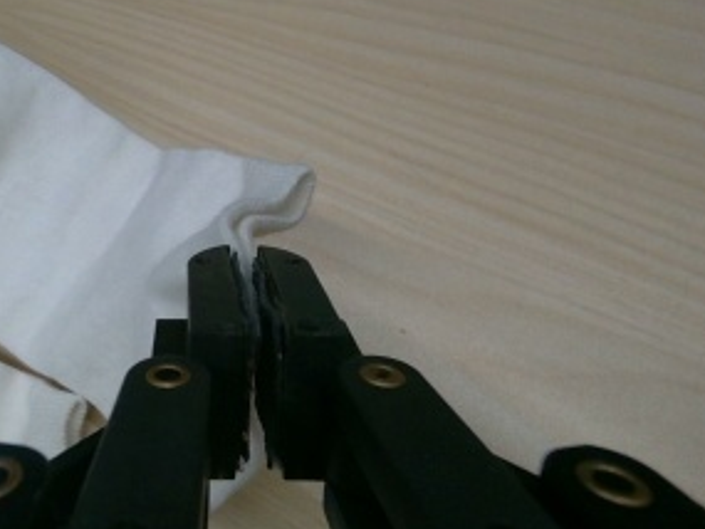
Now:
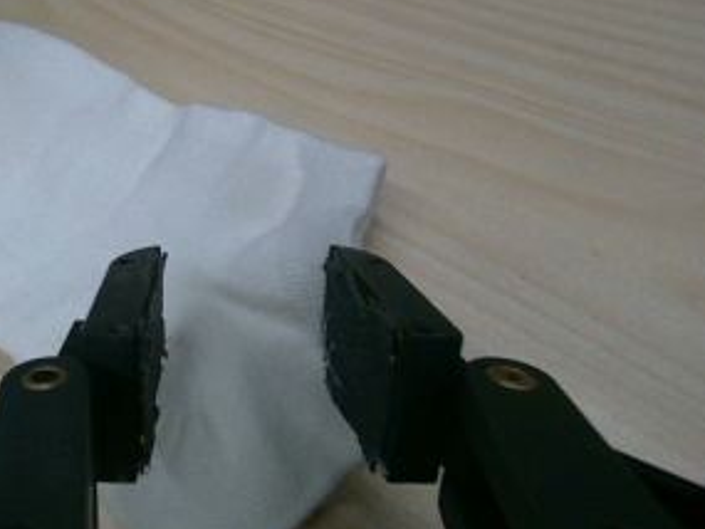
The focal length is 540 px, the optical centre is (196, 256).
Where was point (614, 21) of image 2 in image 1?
[436, 130]
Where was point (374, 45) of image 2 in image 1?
[255, 146]
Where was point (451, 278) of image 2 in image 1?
hidden
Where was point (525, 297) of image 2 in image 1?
hidden
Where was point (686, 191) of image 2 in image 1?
[470, 277]
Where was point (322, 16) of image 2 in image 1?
[216, 117]
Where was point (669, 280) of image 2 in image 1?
[450, 349]
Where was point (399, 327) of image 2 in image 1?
on the gripper
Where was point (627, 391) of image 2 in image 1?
hidden
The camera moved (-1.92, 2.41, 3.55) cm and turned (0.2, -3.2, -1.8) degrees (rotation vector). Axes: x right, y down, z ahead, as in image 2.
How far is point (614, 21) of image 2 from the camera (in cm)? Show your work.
Same point in image 1: (436, 130)
Lens distortion: small
With the camera's turn undone = (436, 130) rotated by (-0.2, 3.2, 1.8) degrees = (477, 137)
Parallax in x = 477 - 614 = -137 px
Pixels from centre = 477 - 196 = 281 px
Depth = (focal length * move right - pixels from centre * move ahead) / parallax = (540 * (-1.92) - 281 * 3.55) / (-137) = (-1036.8 - 997.55) / (-137) = -2034.35 / (-137) = 14.8 cm
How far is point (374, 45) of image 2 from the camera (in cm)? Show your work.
Same point in image 1: (255, 146)
Lens distortion: small
With the camera's turn undone = (255, 146) rotated by (-0.2, 3.2, 1.8) degrees = (289, 149)
Parallax in y = 149 - 45 = 104 px
Pixels from centre = 149 - 256 = -107 px
Depth = (focal length * move down - pixels from centre * move ahead) / parallax = (540 * 2.41 - (-107) * 3.55) / 104 = (1301.4 - (-379.85)) / 104 = 1681.25 / 104 = 16.2 cm
